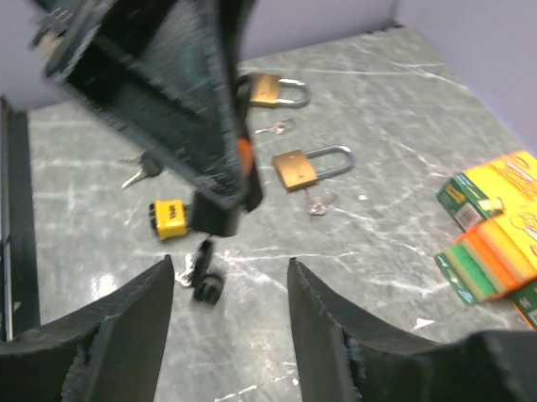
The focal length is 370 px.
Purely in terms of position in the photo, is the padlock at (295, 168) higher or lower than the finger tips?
higher

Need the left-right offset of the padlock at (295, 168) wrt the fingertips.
0.076 meters right

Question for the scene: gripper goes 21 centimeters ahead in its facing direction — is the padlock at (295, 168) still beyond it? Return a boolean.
true

